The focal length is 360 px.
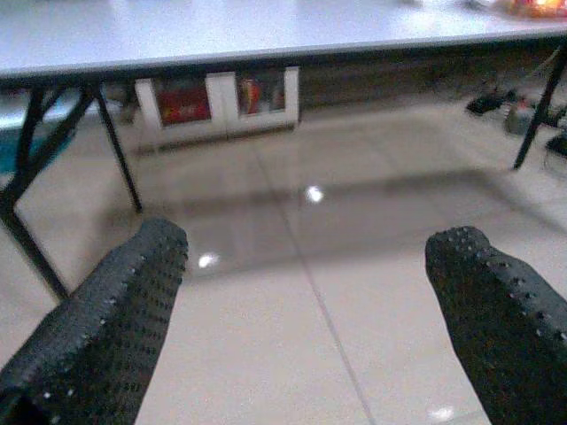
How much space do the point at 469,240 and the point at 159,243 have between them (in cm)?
7.4

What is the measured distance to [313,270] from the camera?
1.067 meters

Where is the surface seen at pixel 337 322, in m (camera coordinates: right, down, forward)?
(0.142, 0.304, 0.930)

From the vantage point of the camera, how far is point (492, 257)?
77mm

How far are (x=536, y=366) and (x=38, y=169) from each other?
871 mm

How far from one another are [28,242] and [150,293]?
761mm

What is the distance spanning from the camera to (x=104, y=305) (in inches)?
2.43

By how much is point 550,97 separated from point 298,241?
101.9 cm

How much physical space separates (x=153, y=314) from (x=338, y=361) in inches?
33.98

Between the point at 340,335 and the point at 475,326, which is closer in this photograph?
the point at 475,326

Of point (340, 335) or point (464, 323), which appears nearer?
point (464, 323)

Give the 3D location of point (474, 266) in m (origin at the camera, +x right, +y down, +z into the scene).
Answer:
(0.042, 0.013, 0.079)

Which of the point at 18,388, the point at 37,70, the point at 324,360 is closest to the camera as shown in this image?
the point at 18,388

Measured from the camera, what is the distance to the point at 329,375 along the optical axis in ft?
2.712

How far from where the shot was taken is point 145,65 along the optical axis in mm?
468

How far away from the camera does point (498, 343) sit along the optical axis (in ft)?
0.233

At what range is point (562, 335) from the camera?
5.8 centimetres

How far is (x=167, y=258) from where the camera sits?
0.087 m

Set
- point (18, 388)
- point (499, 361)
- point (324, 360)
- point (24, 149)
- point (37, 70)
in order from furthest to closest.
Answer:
point (324, 360), point (24, 149), point (37, 70), point (499, 361), point (18, 388)

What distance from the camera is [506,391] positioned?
69 millimetres

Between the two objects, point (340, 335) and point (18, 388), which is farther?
point (340, 335)

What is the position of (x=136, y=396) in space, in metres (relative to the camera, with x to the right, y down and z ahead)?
(-0.030, 0.038, 0.072)
